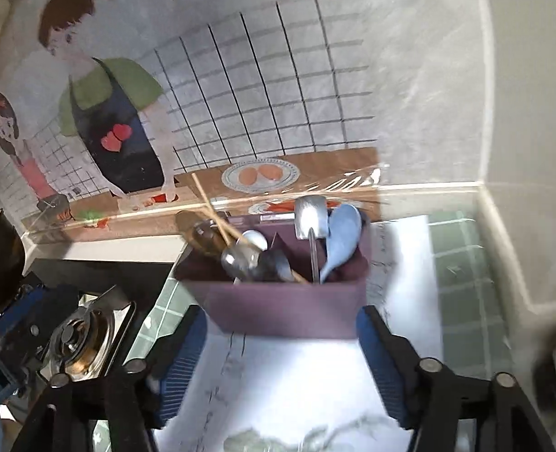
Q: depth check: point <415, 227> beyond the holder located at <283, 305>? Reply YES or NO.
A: YES.
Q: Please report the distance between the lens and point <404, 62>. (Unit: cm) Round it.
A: 24 cm.
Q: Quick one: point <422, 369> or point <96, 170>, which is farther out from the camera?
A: Point <96, 170>.
